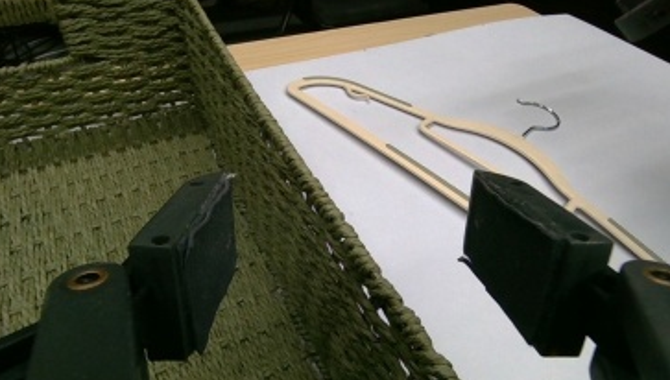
| range to the point at (95,109) | 34 cm |
| range to the point at (250,98) | 21 cm |
| range to the point at (196,72) | 33 cm |
| range to the point at (52,69) | 30 cm |
